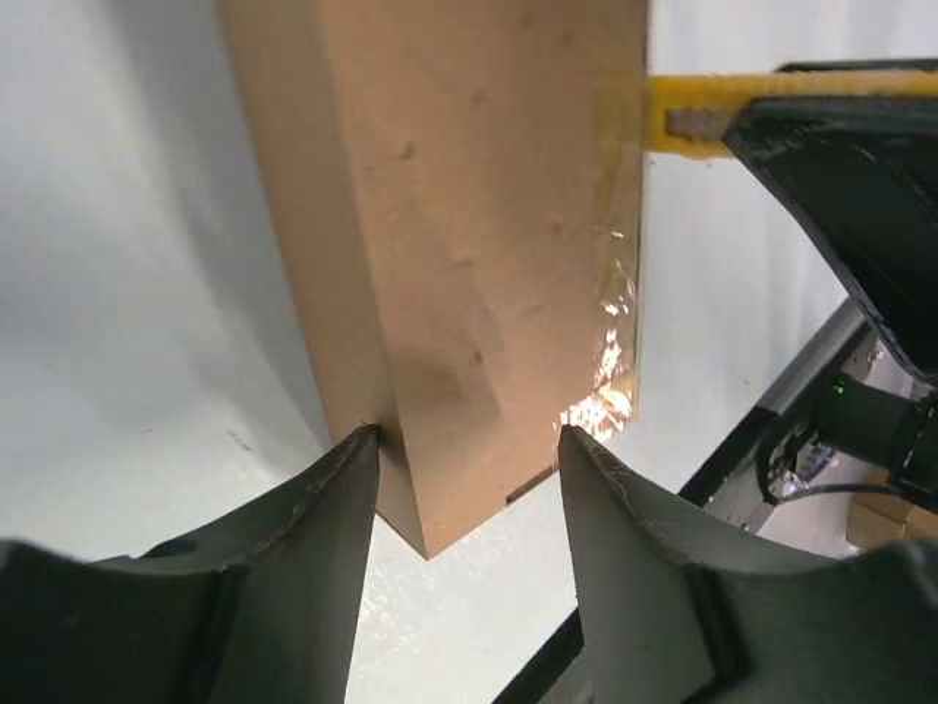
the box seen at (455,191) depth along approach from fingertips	23 mm.
